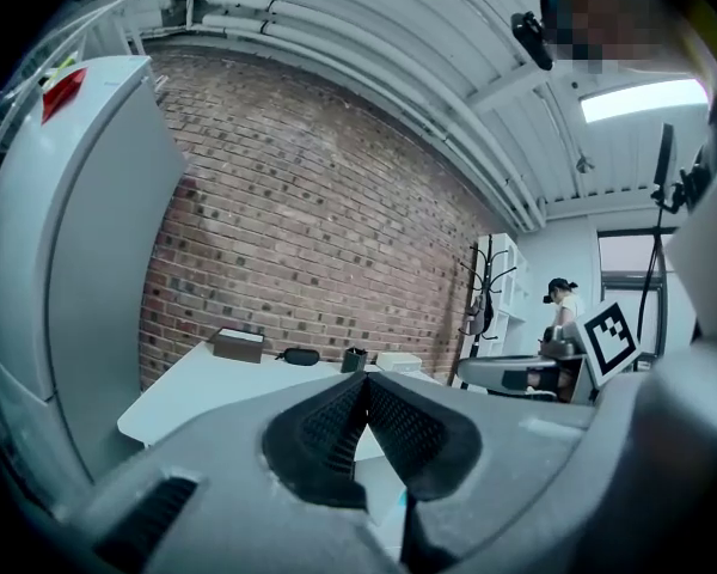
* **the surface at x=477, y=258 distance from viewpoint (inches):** 59.1
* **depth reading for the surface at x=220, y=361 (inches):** 22.8
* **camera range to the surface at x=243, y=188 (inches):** 28.4
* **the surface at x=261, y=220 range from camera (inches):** 30.5
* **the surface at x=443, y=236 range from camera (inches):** 53.0
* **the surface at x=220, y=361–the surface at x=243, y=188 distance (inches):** 30.4
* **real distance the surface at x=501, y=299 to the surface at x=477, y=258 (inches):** 18.5
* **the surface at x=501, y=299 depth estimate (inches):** 47.7
